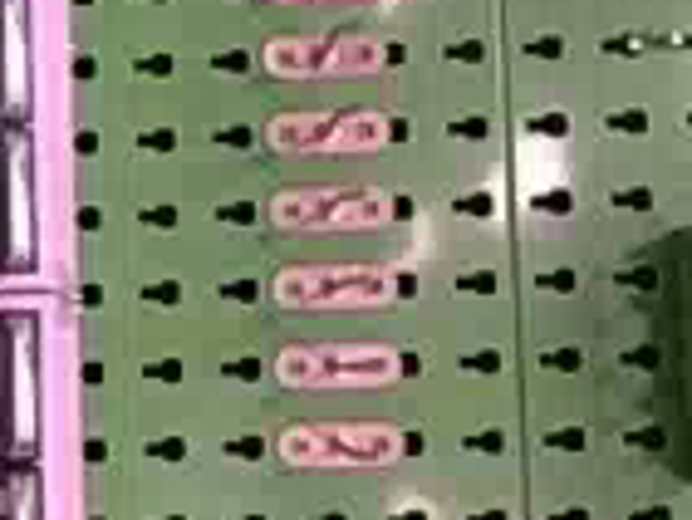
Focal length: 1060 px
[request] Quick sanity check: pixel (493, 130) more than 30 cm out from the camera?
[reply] Yep
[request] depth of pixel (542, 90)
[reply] Approximately 72 cm.
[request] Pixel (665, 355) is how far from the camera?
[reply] Close to 72 cm.
